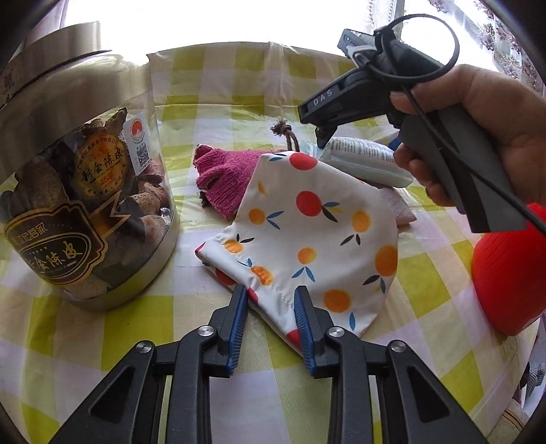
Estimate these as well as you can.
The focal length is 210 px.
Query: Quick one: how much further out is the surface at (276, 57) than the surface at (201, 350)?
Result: 22.1 cm.
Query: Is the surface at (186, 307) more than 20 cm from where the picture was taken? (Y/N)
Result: N.
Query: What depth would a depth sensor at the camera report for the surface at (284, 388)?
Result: 9.4 cm.
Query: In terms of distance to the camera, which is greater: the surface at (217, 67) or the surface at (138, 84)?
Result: The surface at (217, 67).
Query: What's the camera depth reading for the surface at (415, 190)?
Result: 24.5 cm.
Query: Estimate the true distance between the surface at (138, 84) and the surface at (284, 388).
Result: 17.9 cm.
